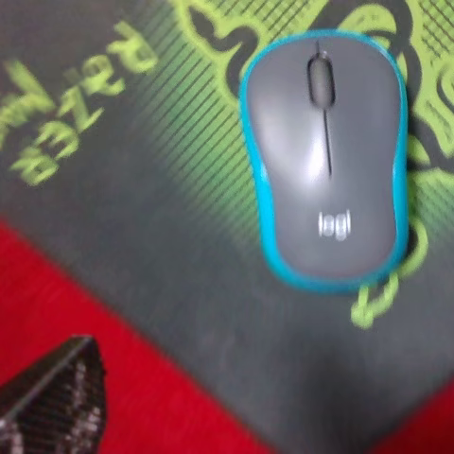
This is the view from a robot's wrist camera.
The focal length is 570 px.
Input: The mouse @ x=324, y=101: offset from the fingertips, in the hand frame? Reply in plain English.
Output: From the current fingertip position, the mouse is reached by moving 0.4 cm right, 4.0 cm up and 9.6 cm forward.
